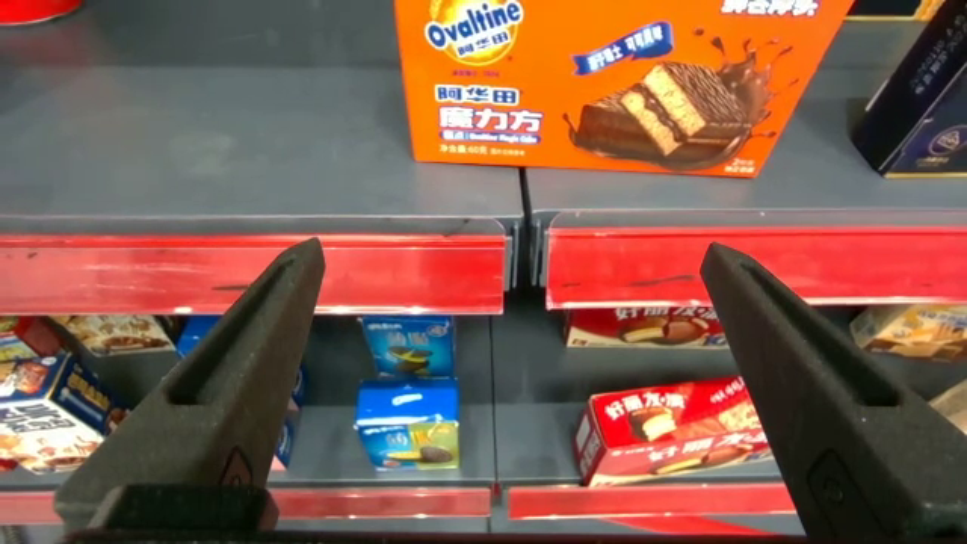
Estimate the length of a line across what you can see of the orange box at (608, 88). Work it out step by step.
Real size ≈ 17.0 cm
Edge pixels: (405, 88), (804, 88)
Apparent size = 804 - 405 = 399 px
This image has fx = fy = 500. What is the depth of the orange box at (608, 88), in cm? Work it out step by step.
Distance = focal length · real size / apparent size = 500 · 17.0 / 399 = 21.3 cm
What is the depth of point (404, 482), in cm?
54.0
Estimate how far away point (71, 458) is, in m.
0.518
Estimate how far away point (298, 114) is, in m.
0.283
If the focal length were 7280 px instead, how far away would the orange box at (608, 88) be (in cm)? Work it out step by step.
Distance = focal length · real size / apparent size = 7280 · 17.0 / 399 = 310.2 cm
